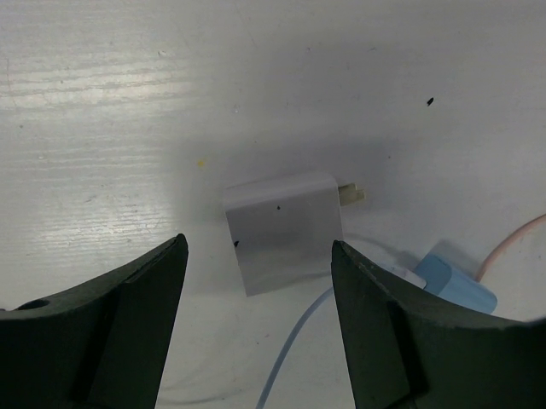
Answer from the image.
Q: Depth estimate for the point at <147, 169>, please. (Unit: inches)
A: 6.8
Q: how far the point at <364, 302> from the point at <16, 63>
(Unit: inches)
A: 7.0
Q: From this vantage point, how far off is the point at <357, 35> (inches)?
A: 6.4
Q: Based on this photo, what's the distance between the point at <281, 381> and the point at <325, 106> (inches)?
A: 7.3
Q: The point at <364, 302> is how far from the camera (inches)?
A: 3.7
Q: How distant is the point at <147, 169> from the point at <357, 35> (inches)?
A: 5.0
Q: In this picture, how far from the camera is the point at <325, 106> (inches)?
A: 6.8
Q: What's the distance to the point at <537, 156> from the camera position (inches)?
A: 7.8
